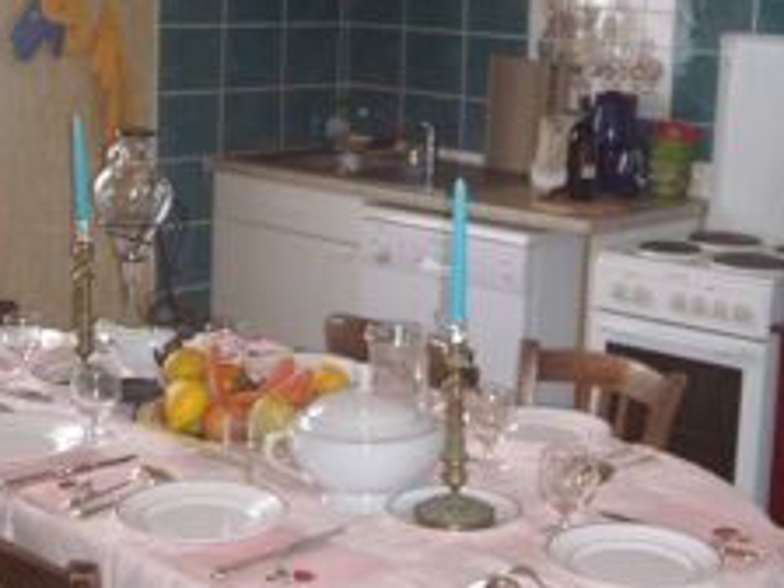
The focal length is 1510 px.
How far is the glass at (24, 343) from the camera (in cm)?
278.0
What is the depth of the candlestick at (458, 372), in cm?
230.8
